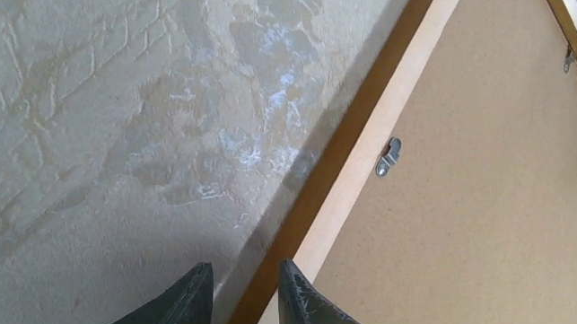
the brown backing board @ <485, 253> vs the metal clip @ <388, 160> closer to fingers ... the metal clip
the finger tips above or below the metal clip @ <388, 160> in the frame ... below
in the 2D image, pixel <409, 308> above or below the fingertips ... below
